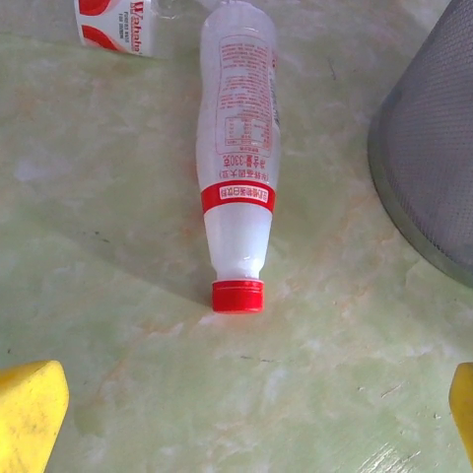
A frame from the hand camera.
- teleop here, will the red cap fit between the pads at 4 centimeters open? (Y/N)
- Y.
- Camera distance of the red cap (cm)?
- 22.0 centimeters.
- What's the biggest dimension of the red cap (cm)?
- 3.0 centimeters.
